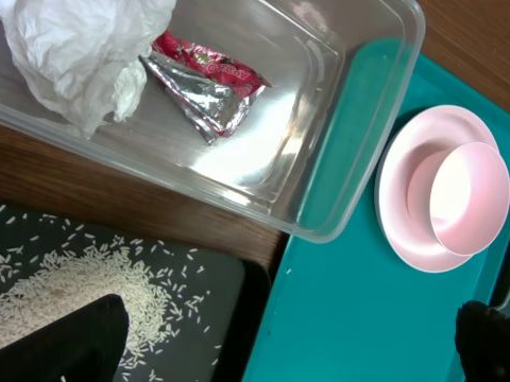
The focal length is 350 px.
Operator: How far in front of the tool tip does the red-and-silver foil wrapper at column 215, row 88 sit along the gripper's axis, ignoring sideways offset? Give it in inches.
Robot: 8.0 in.
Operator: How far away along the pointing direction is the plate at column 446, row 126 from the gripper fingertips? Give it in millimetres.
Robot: 307 mm.
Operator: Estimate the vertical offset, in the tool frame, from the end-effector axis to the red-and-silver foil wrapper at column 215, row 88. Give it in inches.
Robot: 1.1 in up.
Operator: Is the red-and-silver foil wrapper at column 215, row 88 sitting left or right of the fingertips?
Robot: Left.
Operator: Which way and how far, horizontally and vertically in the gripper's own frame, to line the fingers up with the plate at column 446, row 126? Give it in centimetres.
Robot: 17.2 cm to the right / 3.1 cm down.
